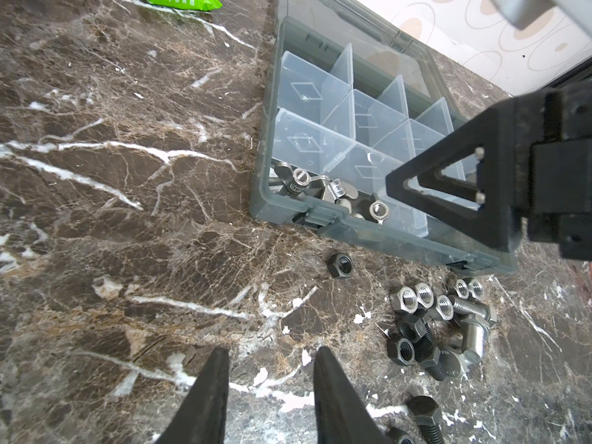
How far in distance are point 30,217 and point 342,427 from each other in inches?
7.95

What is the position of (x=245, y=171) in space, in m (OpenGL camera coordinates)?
(-0.047, 0.044, -0.229)

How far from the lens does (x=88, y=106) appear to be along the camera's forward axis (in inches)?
7.04

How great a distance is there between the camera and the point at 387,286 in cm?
26.5

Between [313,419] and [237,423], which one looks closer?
[237,423]

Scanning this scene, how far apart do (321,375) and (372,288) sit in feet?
0.608

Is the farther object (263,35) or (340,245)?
(263,35)

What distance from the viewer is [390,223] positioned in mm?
262

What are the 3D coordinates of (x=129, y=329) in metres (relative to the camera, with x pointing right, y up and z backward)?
(-0.106, -0.064, -0.149)

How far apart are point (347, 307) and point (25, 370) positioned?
224 millimetres

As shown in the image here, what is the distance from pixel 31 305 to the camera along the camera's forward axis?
12.9 cm

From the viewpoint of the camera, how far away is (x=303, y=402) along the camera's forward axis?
18.8 centimetres

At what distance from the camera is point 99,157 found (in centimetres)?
17.1

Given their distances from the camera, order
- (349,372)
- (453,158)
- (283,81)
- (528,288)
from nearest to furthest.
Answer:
(453,158) < (349,372) < (283,81) < (528,288)

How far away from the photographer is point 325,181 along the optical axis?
0.243 meters

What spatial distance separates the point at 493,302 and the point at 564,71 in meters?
0.665

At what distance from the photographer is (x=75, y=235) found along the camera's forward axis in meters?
0.150
